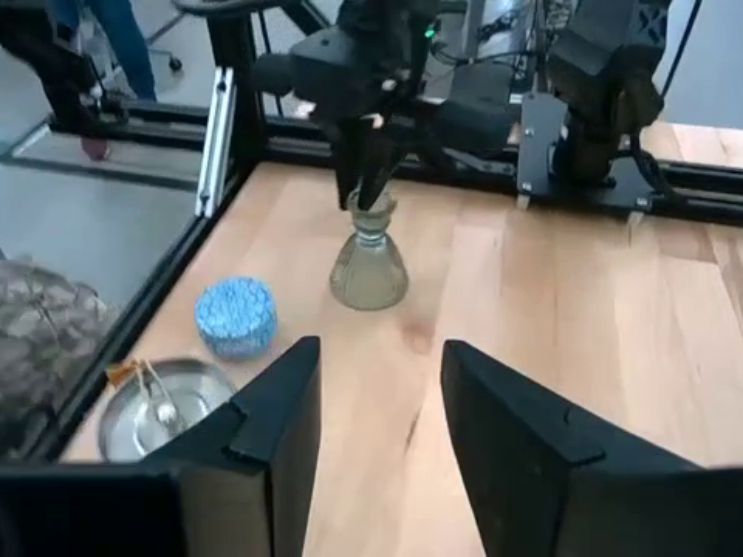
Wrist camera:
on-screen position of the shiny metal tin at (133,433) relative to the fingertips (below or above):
below
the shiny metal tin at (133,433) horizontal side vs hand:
left
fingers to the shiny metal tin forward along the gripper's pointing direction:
118 millimeters
